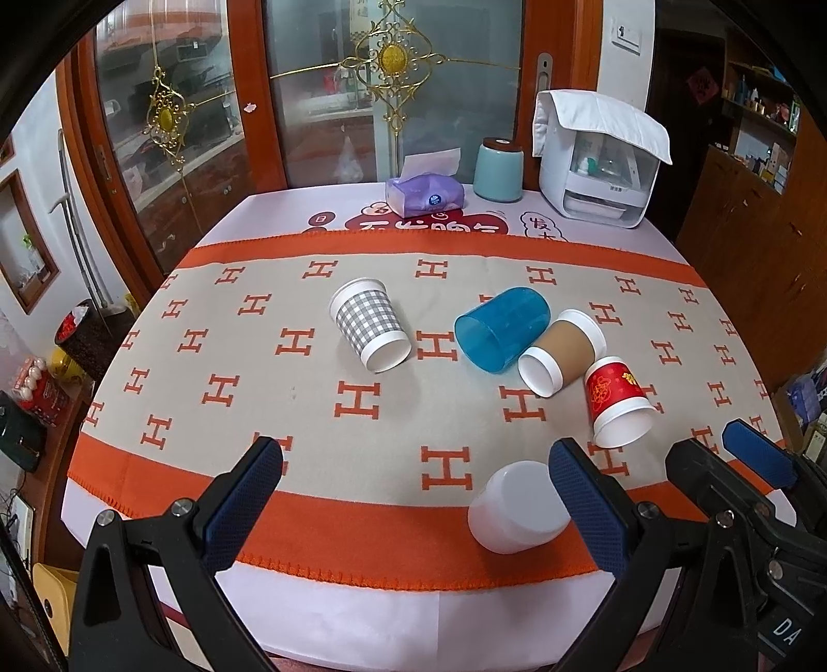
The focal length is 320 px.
Relative to the blue plastic cup seen at (495,332), is the purple tissue pack up or down in the image? Format: JSON
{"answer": "up"}
Is the width of the blue plastic cup seen at (495,332) greater than 5 centimeters? Format: JSON
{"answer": true}
To get to the red paper cup seen at (621,414), which way along the depth axis does the purple tissue pack move, closer to the camera or farther from it? Format: JSON
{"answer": "closer"}
In the picture, would the red paper cup seen at (621,414) be moved right or left to get to the purple tissue pack? Format: JSON
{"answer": "left"}
What is the camera-frame offset (left/right, up/down, forward/back) of the blue plastic cup seen at (495,332) relative to the red paper cup seen at (621,414)? Report lengths in centimeters. Positive means right and up and forward. Format: JSON
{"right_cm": -10.6, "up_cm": 7.5, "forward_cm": 6.8}
